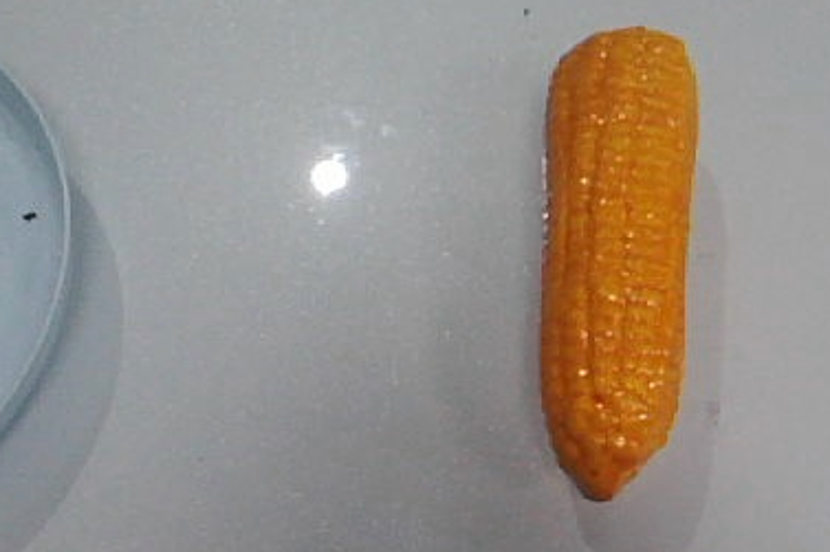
In the real world, the longest dimension of the corn located at (621, 122) is about 5.1 inches.
The span of the corn located at (621, 122) from edge to edge is 1.5 inches.
In this image, the depth of the corn located at (621, 122) is roughly 11.5 inches.
